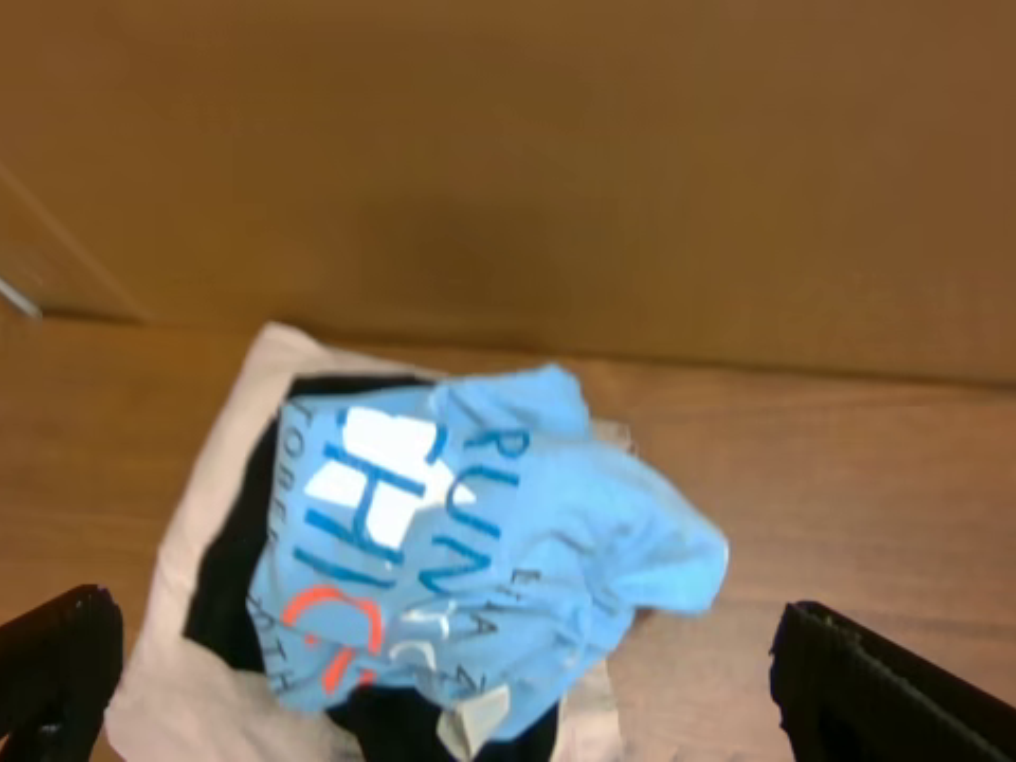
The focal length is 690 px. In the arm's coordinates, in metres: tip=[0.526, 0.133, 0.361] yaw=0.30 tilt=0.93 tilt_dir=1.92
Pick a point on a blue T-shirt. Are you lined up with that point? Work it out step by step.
Blue T-shirt: at (479, 536)
Where the gripper would land if lowered vertically: (476, 703)
Offset right in the picture ≈ 0.001 m
Offset up in the picture ≈ 0.072 m
Picture right, in the arm's axes = (cos(yaw), sin(yaw)) = (cos(0.30), sin(0.30)) = (0.955, 0.296)
Picture up, in the arm's axes = (-sin(yaw), cos(yaw)) = (-0.296, 0.955)
Move = offset right × picture right + offset up × picture up = 0.001 × (0.955, 0.296) + 0.072 × (-0.296, 0.955) = (-0.020, 0.069) m
Target = tip + move = (0.526, 0.133) + (-0.020, 0.069) = (0.506, 0.202) m
Length of the move = √((-0.020)² + 0.069²) = 0.072 m
Lined up (within 0.02 m)? 0.072 ≥ 0.02, so no
